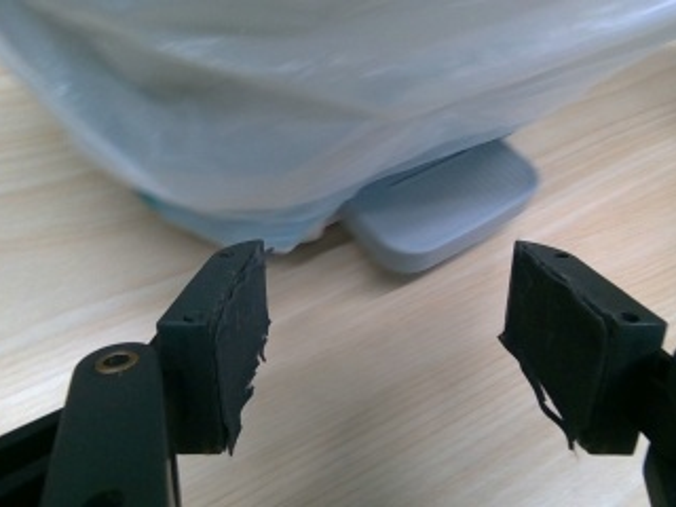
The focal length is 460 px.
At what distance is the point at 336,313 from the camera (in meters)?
0.152

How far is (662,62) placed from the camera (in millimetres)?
272

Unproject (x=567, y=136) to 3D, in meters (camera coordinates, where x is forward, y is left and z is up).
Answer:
(0.219, -0.112, 0.057)

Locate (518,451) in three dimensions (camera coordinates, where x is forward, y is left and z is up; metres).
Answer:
(0.130, -0.052, -0.057)

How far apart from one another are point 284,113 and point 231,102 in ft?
0.040

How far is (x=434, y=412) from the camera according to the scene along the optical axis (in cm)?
13.4

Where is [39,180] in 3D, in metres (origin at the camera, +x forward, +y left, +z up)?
(0.177, 0.115, 0.028)

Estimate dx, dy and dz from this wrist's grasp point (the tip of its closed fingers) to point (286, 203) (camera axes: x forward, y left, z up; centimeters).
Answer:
(1.2, 2.7, 2.0)

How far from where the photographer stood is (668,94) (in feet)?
0.824

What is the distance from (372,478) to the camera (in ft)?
0.403

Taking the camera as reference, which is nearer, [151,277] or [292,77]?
[292,77]

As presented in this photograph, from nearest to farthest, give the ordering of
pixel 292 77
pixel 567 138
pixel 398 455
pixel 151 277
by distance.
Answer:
pixel 292 77 → pixel 398 455 → pixel 151 277 → pixel 567 138

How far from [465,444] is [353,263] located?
6.9 cm

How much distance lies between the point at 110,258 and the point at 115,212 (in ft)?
0.071

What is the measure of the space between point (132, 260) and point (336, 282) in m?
0.071

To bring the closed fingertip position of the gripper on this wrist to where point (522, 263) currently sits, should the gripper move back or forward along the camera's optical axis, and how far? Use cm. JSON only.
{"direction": "back", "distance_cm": 2.4}

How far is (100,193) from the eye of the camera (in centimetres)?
17.7

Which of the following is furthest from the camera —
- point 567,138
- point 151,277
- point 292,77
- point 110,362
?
point 567,138

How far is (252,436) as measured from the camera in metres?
0.127

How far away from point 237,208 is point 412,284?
0.226 feet

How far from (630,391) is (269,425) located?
3.75 inches

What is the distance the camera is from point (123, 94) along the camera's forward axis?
11.1cm

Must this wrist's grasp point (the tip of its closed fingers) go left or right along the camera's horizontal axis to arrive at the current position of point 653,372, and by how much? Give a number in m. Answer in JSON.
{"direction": "right", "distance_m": 0.028}

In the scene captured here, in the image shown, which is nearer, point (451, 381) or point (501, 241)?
point (451, 381)

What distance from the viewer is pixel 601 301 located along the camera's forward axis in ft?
0.212

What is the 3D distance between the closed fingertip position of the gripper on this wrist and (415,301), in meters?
0.047

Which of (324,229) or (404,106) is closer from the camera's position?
(404,106)
